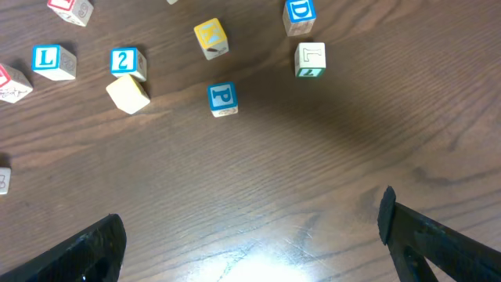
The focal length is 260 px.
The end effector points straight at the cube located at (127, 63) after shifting 0.138 m left and 0.032 m up.
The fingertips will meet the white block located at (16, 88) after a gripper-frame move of 0.274 m left, 0.003 m up and 0.221 m forward.
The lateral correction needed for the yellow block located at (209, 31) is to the left.
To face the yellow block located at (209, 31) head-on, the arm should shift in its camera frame up.
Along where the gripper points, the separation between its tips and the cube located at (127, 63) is 0.225 m.
